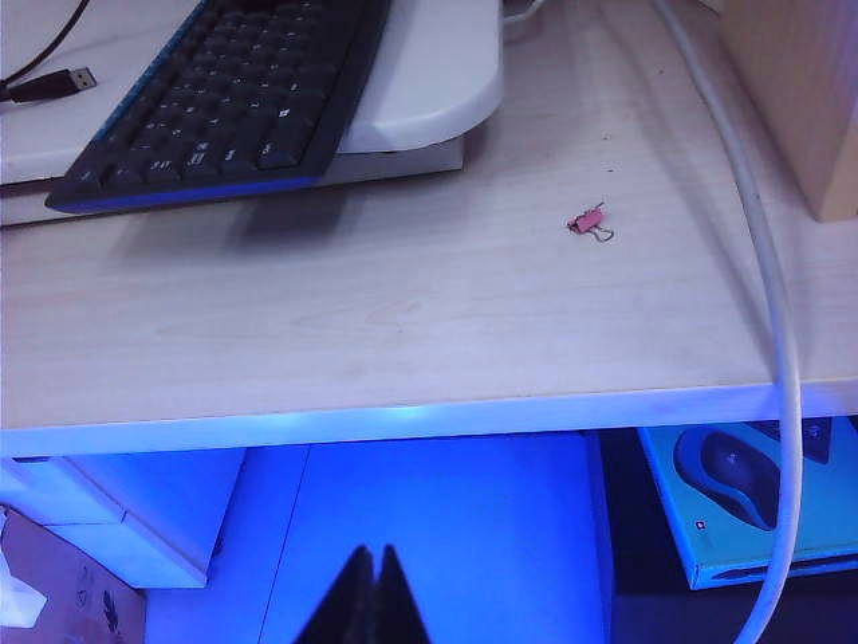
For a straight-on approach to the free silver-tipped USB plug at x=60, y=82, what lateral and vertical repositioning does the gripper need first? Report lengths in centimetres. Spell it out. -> Left twenty-five centimetres, up zero centimetres
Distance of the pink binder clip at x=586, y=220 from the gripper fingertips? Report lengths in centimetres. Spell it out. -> Twenty-five centimetres
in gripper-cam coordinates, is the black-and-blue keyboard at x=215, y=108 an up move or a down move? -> Up
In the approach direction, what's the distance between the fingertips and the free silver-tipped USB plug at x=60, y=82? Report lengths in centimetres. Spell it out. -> Thirty-seven centimetres
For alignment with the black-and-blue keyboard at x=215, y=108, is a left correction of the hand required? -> Yes
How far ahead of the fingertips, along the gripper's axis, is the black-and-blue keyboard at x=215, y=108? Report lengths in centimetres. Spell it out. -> Twenty-six centimetres
